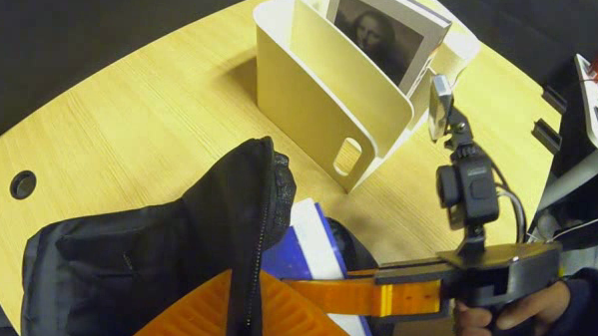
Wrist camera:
What's the distance from my viewpoint to the point at 287,113? Answer in mm. Answer in JSON. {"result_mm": 438}
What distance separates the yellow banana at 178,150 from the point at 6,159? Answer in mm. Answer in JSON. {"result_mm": null}
